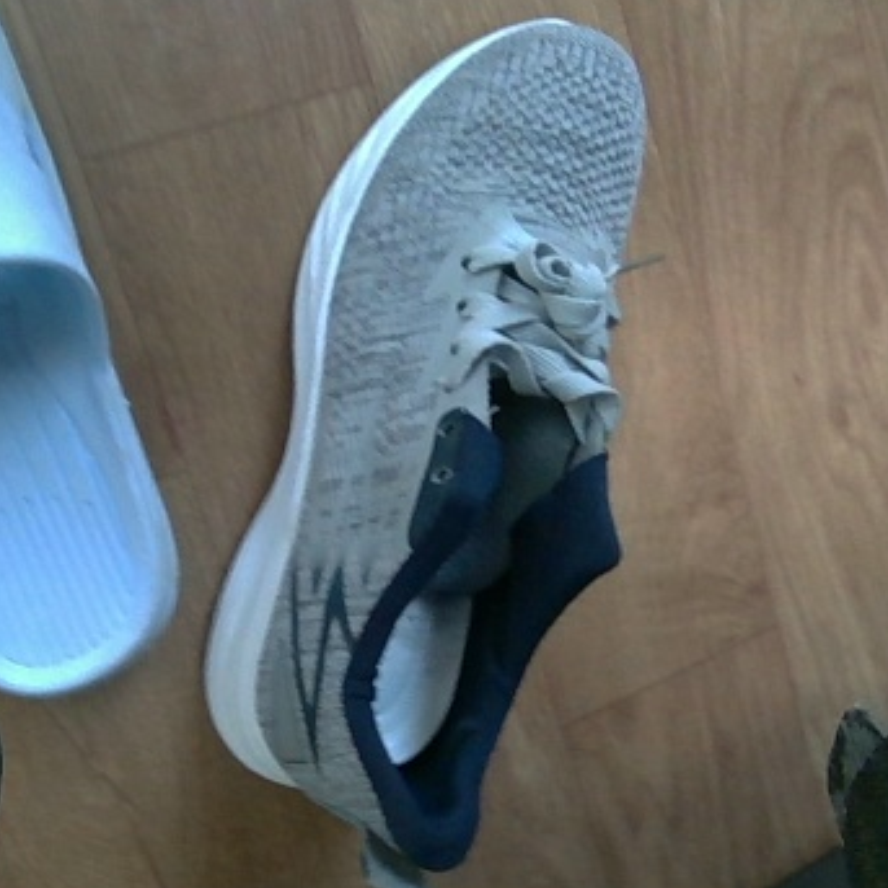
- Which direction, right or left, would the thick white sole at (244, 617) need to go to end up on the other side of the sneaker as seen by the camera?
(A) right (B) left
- (A) right
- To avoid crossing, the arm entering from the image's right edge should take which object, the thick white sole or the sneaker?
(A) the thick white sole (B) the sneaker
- (B) the sneaker
